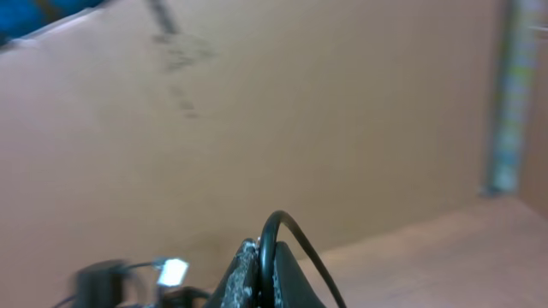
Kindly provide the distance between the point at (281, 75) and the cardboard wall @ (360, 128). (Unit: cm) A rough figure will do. 21 cm.
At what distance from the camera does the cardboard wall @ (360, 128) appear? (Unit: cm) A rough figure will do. 61 cm.
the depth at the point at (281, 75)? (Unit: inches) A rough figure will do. 21 in.
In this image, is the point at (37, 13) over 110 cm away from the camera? No.
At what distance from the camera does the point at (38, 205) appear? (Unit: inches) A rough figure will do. 26 in.
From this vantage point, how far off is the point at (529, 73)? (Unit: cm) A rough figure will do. 57 cm.
